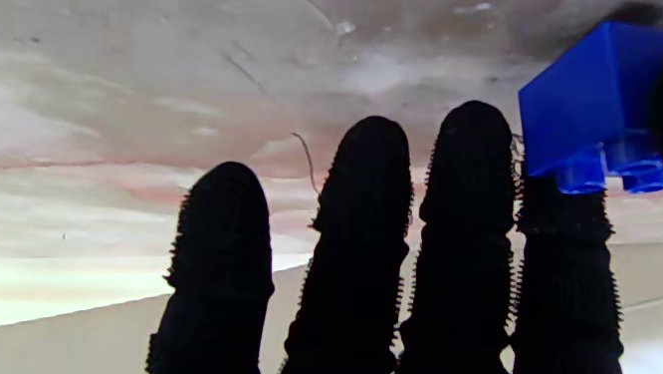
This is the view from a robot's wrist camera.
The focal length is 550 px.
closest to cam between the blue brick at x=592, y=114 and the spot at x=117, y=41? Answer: The nearer to the camera, of the blue brick at x=592, y=114 and the spot at x=117, y=41, is the blue brick at x=592, y=114.
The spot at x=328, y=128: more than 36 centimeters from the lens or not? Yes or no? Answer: No
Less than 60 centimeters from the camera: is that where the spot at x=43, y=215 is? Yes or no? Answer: Yes
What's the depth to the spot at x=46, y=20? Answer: The range from the camera to the spot at x=46, y=20 is 11.0 centimeters.
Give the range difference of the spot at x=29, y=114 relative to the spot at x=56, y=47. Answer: Measured from the camera, the spot at x=29, y=114 sits behind the spot at x=56, y=47 by 3.3 centimeters.
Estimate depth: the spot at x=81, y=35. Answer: In camera coordinates, the spot at x=81, y=35 has a depth of 11.5 centimeters.
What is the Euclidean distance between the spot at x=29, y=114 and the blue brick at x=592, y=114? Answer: The spot at x=29, y=114 and the blue brick at x=592, y=114 are 13.7 centimeters apart.
